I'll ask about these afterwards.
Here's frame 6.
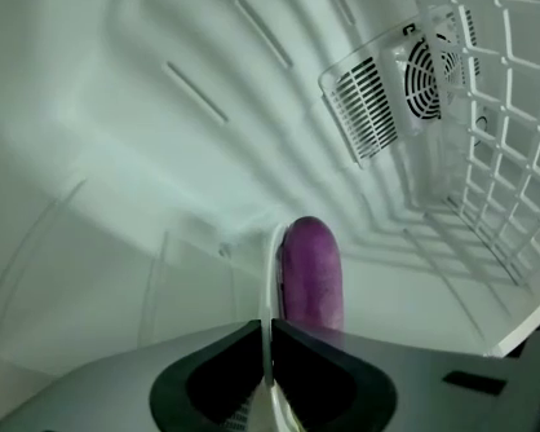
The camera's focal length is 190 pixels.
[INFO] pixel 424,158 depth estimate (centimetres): 20.1
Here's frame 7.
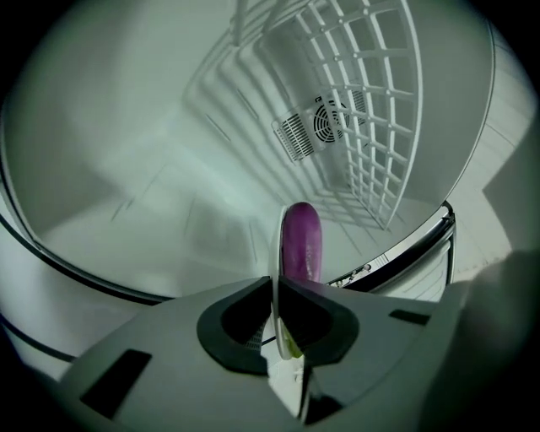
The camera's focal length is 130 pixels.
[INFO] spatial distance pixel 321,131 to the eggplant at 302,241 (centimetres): 20.9
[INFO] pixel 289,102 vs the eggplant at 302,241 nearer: eggplant at 302,241
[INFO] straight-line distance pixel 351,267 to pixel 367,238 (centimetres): 7.4
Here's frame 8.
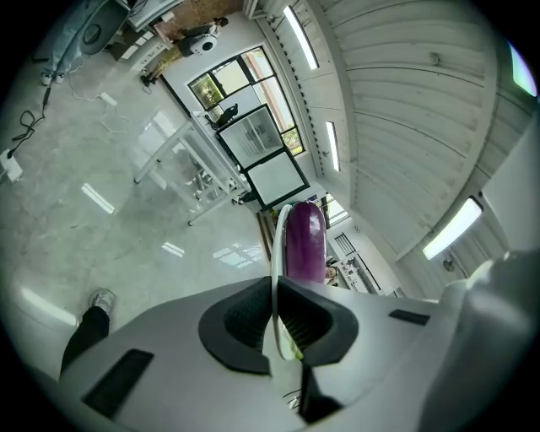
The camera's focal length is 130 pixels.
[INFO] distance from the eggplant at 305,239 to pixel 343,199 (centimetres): 446.2
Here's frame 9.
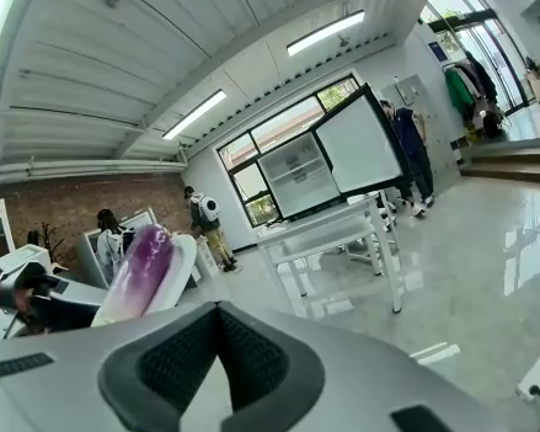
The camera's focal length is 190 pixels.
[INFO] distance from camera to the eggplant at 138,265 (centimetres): 15.1
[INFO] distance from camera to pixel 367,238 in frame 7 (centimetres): 23.6
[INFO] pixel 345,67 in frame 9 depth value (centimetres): 333.3
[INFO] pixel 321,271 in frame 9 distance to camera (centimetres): 210.8
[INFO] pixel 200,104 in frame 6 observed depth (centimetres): 12.6
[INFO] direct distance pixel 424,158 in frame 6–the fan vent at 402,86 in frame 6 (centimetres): 10.8
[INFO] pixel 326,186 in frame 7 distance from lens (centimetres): 33.0
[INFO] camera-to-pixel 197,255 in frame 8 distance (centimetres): 117.7
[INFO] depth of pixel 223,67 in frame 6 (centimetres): 11.4
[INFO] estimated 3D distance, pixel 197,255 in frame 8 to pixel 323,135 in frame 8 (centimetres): 407.2
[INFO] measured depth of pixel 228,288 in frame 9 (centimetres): 261.6
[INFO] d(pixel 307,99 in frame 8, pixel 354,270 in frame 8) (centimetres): 445.9
